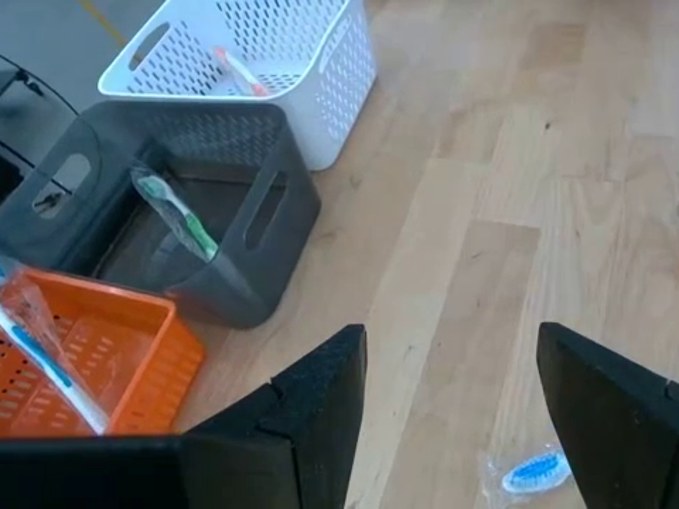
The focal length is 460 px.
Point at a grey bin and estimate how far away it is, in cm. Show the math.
Pixel: (86, 232)
Edges: (49, 152), (307, 236)
Span in the image = √((307 − 49)² + (236 − 152)²) = 271 px
True span ≈ 20.7 cm
Distance from the camera = focal length × true span / span in the image = 460 × 20.7 / 271 = 35.1 cm
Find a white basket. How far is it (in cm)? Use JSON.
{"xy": [300, 41], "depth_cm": 42.8}
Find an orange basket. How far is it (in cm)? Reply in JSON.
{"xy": [125, 340], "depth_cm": 32.8}
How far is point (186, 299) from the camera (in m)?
0.26
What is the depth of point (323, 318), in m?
0.30
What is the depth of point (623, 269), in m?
0.27
